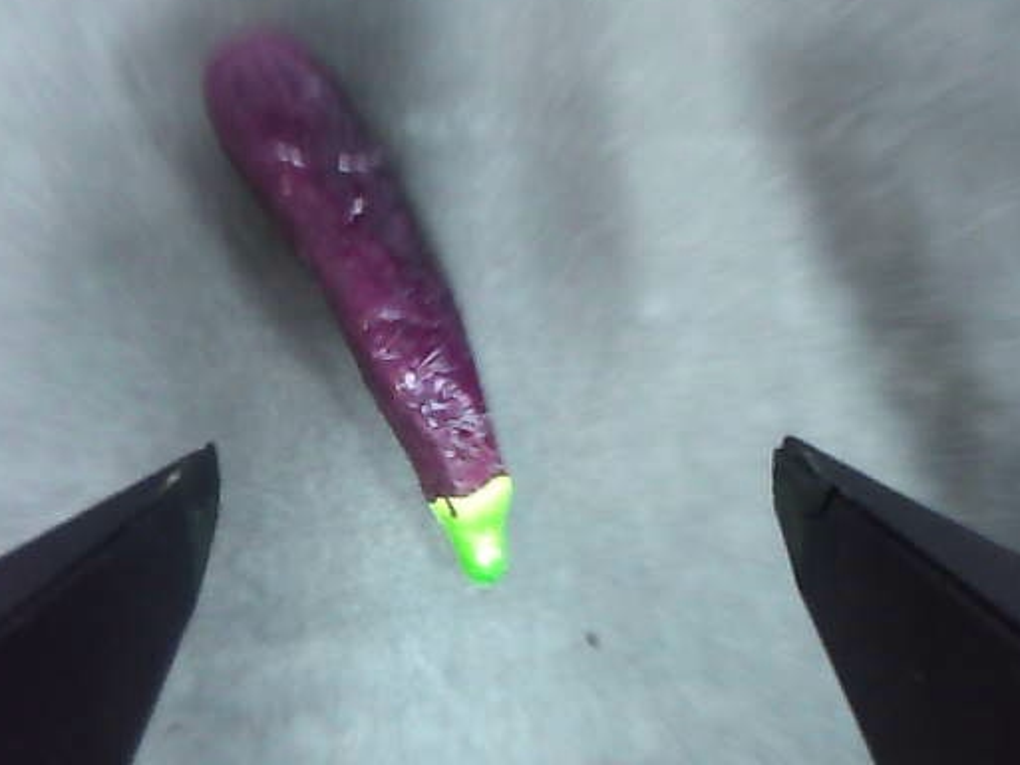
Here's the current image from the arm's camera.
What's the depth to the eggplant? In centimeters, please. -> 24.8 centimetres
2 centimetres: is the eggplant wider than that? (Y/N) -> Y
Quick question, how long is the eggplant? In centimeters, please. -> 16.0 centimetres
